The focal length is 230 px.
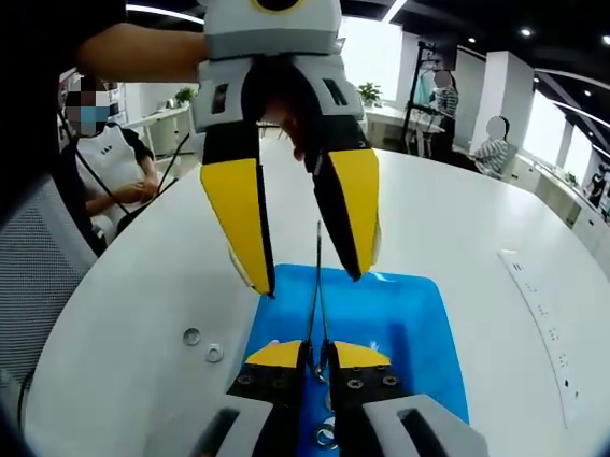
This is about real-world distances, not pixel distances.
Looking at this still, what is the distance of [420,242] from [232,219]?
26.4 cm

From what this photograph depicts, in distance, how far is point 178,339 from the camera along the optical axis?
15.1cm

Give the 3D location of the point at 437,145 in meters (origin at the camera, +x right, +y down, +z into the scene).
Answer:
(1.287, -0.841, 1.866)

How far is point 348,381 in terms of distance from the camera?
6.8cm

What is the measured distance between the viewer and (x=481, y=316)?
0.560ft

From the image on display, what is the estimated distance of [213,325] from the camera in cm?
16.7

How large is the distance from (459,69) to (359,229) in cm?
460.2

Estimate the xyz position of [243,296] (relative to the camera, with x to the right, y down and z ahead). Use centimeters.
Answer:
(-5.6, 6.1, 19.5)

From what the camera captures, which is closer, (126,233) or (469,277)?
(469,277)

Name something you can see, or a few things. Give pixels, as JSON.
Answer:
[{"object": "thin metal tweezers", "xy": [318, 289]}]

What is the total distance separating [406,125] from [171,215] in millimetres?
1802

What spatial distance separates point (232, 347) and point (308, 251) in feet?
0.43

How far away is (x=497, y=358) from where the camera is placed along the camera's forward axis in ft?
0.42

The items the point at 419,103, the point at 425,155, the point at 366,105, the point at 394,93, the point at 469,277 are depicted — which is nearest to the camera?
the point at 469,277

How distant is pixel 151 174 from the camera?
743 mm

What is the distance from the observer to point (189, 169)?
2461mm

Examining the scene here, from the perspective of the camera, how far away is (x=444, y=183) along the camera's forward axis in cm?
46.4

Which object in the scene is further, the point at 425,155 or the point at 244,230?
the point at 425,155
